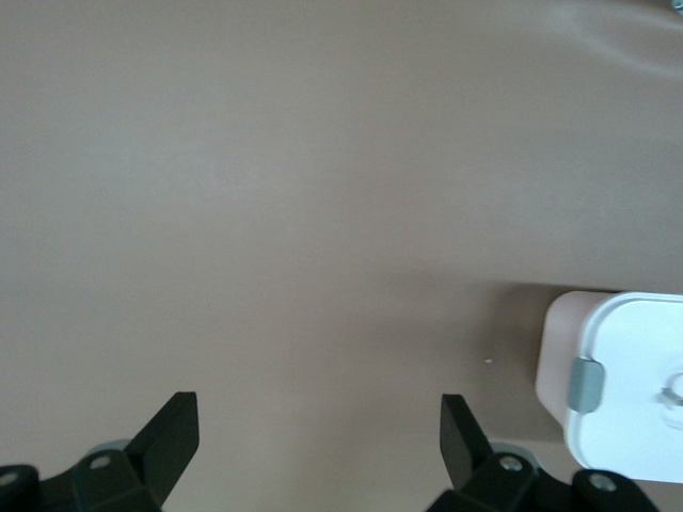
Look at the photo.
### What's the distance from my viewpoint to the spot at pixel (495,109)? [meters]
0.614 meters

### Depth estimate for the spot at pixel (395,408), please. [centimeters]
65.8 centimeters

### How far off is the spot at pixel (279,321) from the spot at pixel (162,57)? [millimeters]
420 millimeters

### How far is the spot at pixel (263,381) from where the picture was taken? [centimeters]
64.5 centimeters

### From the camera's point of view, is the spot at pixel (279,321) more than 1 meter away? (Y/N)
N

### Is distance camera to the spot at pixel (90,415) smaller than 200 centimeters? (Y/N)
Y

